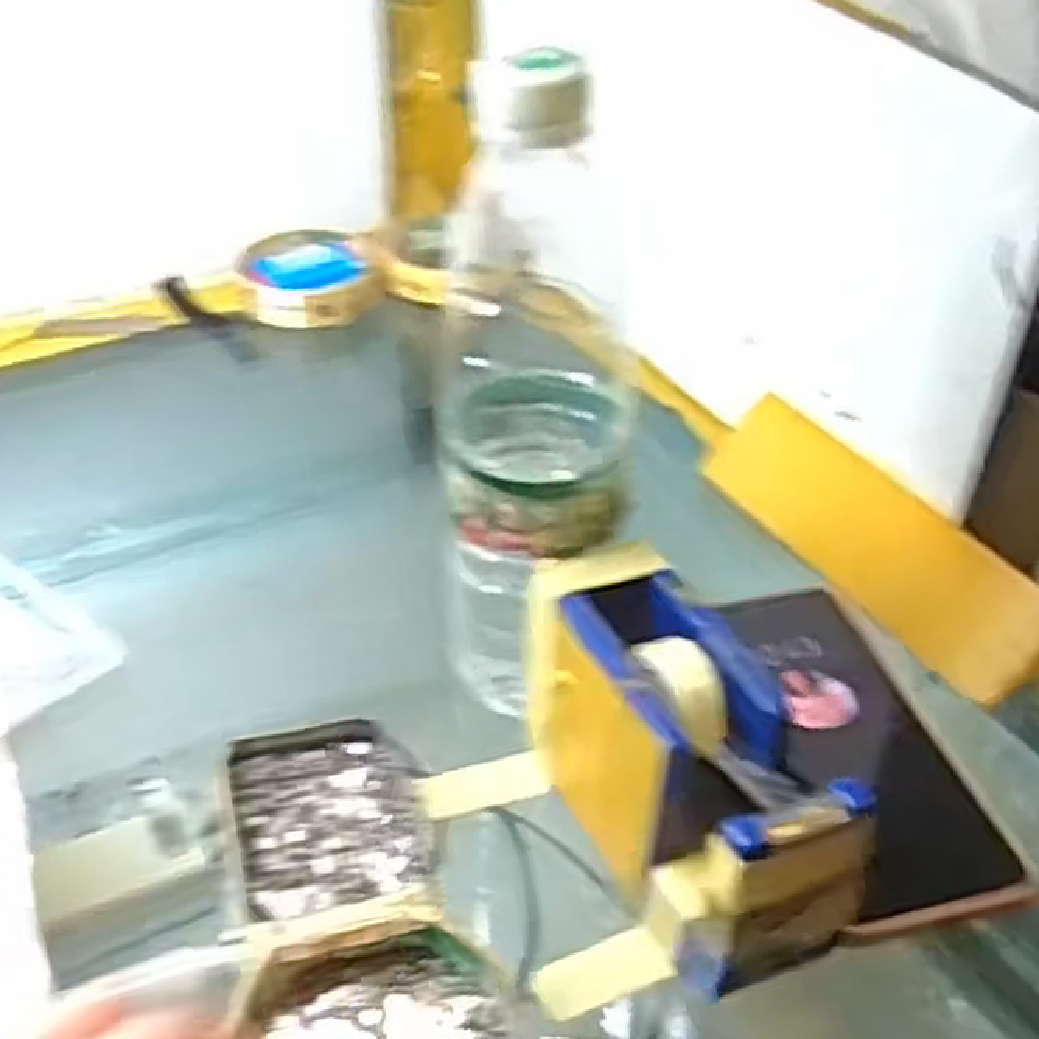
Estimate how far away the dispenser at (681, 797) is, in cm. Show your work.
Edges: (572, 558), (828, 950)
Physical size ≈ 14.8 cm
Apparent size = √((828 - 572)² + (950 - 558)²) = 468 px
Focal length ≈ 1230 px
Distance from the camera = focal length × physical size / apparent size = 1230 × 14.8 / 468 = 38.9 cm
